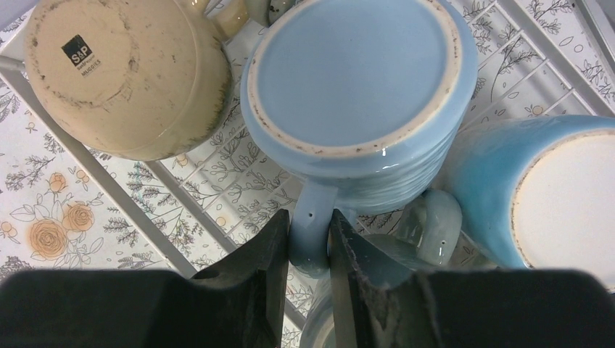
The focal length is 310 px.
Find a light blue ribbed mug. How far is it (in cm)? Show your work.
Position in the image: (360, 76)
Opposite edges: (265, 153), (474, 85)
Apparent size = sqrt((474 - 265)^2 + (153 - 85)^2) = 220 px
Actual size: about 9.0 cm
Depth = focal length * actual size / apparent size = 310 * 9.0 / 220 = 12.7 cm
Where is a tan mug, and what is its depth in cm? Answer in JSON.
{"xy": [129, 67], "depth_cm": 14.2}
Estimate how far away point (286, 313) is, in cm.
29.2
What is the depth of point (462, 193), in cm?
16.6
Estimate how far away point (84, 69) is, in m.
0.142
